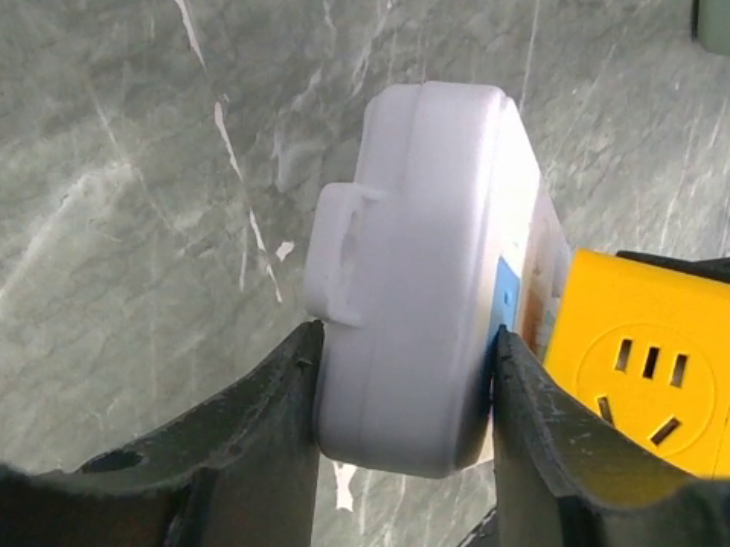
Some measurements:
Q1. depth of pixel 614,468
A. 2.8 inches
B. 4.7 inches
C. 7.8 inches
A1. A

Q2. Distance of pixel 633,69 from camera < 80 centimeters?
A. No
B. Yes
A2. B

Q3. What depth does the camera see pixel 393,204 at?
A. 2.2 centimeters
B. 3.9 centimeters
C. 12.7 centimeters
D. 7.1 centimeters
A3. C

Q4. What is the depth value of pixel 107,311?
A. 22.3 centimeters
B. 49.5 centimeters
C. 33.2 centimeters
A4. A

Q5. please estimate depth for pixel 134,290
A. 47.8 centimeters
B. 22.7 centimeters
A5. B

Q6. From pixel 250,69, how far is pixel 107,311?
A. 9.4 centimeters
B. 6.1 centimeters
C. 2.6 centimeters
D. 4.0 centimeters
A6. A

